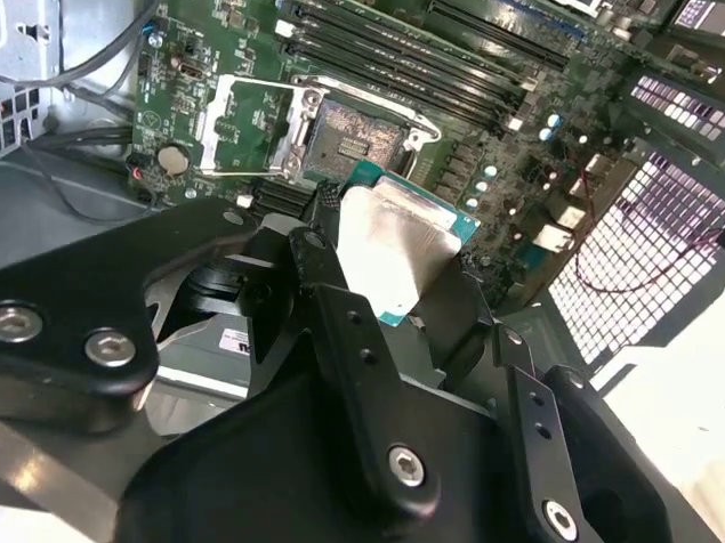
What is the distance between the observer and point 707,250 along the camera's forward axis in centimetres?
21.4

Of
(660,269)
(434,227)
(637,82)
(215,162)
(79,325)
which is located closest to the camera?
(79,325)

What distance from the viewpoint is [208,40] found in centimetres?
26.9

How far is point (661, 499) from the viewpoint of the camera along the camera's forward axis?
3.26 inches

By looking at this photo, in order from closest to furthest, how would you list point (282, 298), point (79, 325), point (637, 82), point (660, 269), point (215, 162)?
point (79, 325)
point (282, 298)
point (660, 269)
point (637, 82)
point (215, 162)

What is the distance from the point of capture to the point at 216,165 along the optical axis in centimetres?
31.5

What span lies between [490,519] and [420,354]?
24.6 centimetres

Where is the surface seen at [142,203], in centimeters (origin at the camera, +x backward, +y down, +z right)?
(-32.6, -4.9, -16.0)

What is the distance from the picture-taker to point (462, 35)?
0.26m

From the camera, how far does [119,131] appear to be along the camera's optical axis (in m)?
0.31

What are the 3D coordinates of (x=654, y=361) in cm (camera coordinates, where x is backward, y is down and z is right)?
(-22.3, 4.4, 14.5)

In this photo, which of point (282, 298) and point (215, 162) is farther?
point (215, 162)

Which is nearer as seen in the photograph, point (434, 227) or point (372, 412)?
point (372, 412)

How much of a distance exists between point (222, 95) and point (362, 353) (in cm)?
21.3

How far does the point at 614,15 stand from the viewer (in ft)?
0.69

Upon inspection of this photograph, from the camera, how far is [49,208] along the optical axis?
0.950 ft

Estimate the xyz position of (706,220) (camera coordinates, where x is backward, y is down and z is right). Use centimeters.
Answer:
(-22.0, -2.5, 16.8)

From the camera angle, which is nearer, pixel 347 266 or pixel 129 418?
pixel 129 418

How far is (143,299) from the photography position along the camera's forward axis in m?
0.07

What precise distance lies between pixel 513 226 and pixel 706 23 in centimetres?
15.7

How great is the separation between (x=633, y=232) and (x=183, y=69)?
0.932 feet

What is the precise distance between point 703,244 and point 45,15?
31.8cm

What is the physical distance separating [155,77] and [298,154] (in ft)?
0.33
